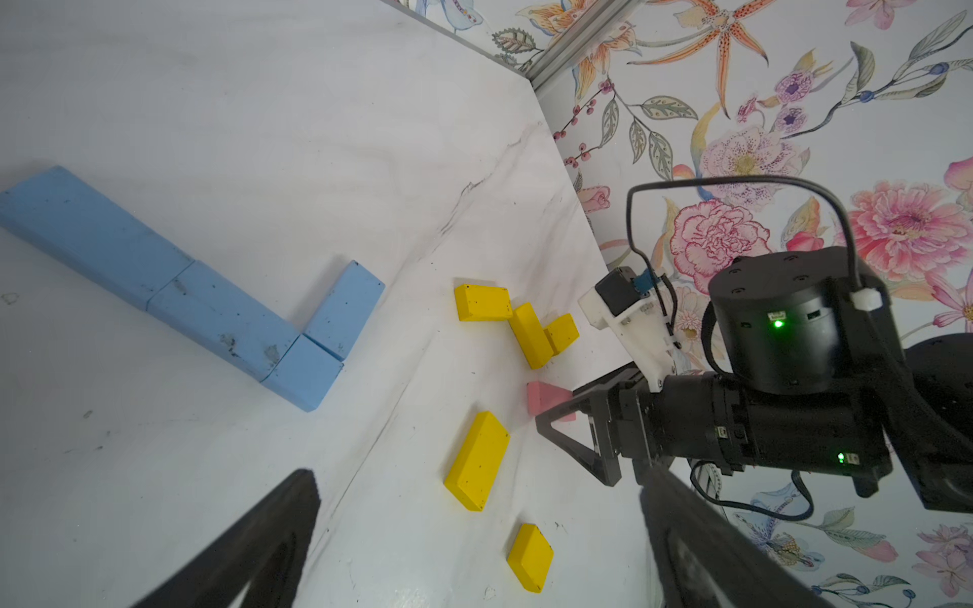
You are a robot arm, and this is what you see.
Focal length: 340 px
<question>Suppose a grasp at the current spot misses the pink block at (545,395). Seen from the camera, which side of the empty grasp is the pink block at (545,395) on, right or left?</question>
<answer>right</answer>
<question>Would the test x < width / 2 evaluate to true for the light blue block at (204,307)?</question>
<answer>yes</answer>
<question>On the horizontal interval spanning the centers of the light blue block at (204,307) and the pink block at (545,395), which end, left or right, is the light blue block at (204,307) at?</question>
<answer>left</answer>
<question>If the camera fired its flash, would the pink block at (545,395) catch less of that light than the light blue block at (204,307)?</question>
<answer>yes</answer>
